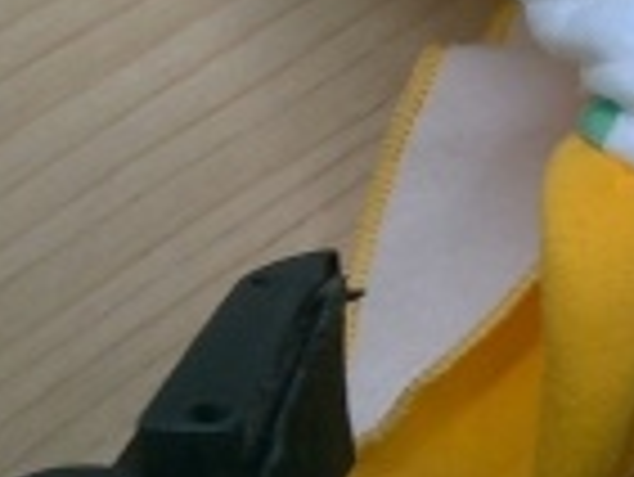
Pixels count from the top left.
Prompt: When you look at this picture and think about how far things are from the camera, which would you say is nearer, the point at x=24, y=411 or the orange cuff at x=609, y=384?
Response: The orange cuff at x=609, y=384

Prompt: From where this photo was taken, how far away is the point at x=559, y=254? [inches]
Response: 3.8 inches

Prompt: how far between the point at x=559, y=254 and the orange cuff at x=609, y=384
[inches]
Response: 0.6 inches

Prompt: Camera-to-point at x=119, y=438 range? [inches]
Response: 5.3 inches

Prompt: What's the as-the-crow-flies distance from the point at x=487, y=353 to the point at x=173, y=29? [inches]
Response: 3.4 inches

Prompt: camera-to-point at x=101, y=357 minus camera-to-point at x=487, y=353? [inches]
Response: 1.1 inches

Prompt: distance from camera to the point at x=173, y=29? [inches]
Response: 6.7 inches

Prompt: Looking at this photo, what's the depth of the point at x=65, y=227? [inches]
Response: 6.1 inches

